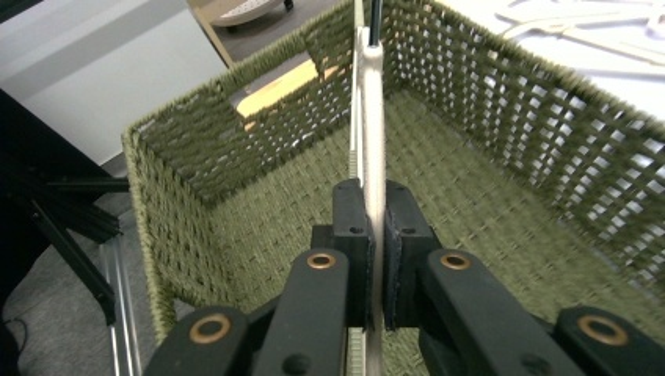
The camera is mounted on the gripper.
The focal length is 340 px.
Looking at this photo, what's the depth of the spot at pixel [185, 27]?
A) 1213 mm
B) 2936 mm
C) 1887 mm
Answer: A
If I'm looking through this camera, how far away is the spot at pixel [560, 137]?
A) 112 mm
B) 401 mm
C) 59 mm
D) 212 mm
Answer: D
Depth estimate for the spot at pixel [85, 318], please.
A) 2043 mm
B) 1037 mm
Answer: B
